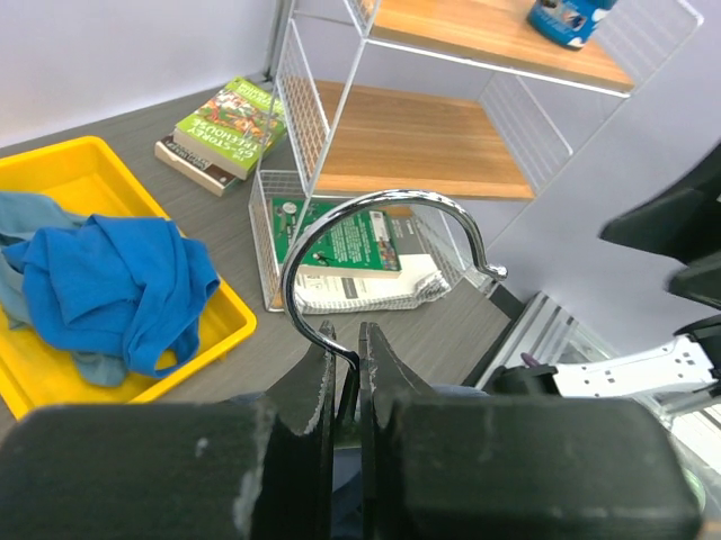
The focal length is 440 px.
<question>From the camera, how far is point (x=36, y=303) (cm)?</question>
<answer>About 45.3 cm from the camera.</answer>
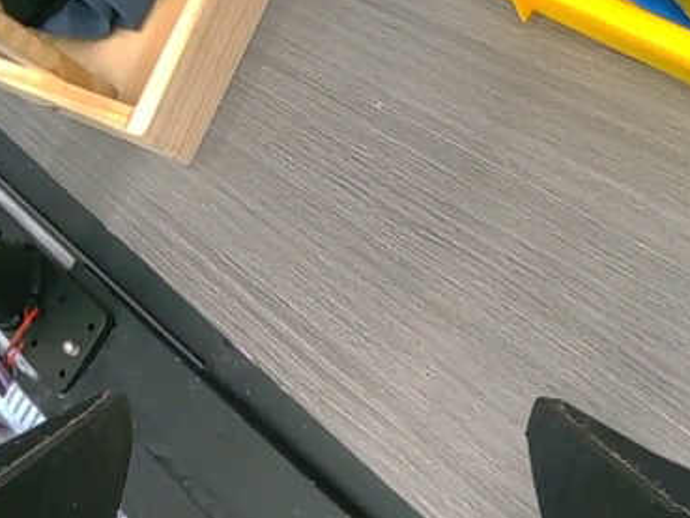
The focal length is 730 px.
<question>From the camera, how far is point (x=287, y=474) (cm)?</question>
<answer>About 42.0 cm from the camera.</answer>
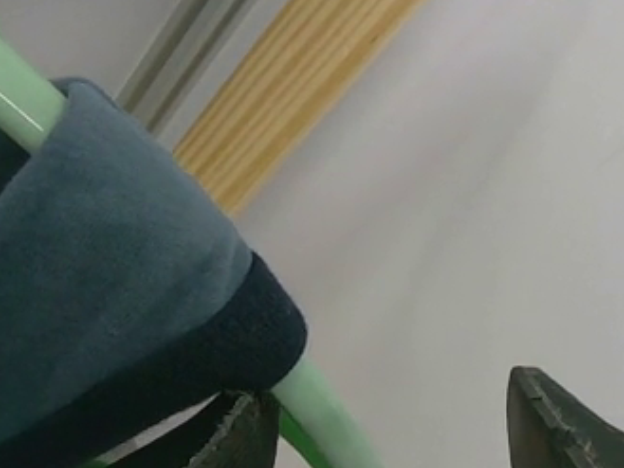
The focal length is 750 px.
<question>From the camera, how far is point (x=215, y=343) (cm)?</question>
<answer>About 10.4 cm from the camera.</answer>
